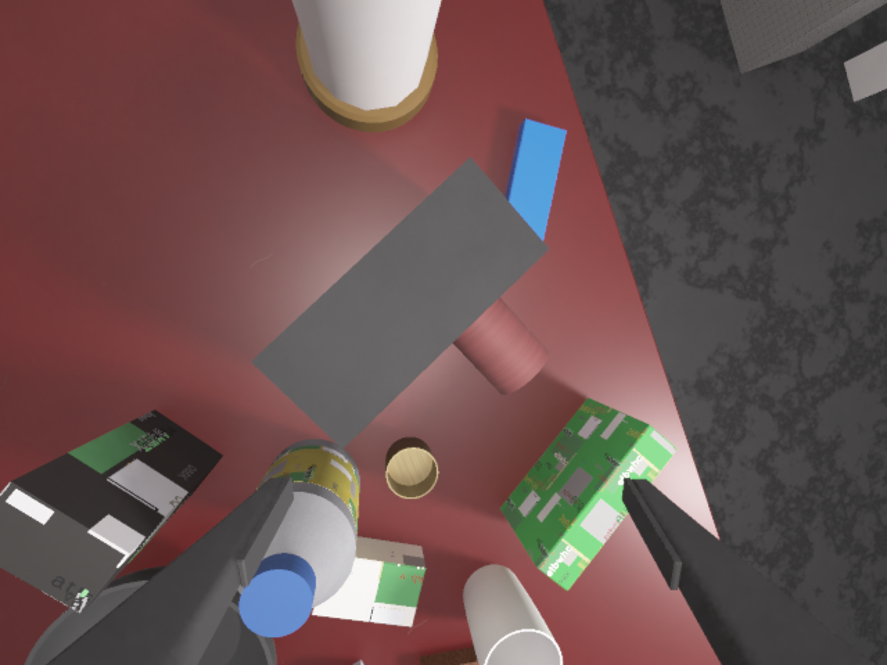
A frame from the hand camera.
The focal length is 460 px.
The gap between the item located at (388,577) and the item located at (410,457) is 4.4 cm.
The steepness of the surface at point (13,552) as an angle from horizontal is 0°.
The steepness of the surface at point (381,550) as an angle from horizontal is 90°.
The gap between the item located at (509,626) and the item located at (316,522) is 10.3 cm.
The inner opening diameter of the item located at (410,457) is 3.3 cm.
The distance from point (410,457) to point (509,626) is 12.0 cm.
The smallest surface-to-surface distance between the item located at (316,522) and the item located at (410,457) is 1.9 cm.
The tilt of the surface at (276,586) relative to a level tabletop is 0°.
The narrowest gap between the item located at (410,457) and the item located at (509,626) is 8.2 cm.
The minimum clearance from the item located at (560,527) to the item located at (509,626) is 3.1 cm.
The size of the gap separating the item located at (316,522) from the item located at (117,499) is 3.1 cm.
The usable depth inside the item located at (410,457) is 2.0 cm.
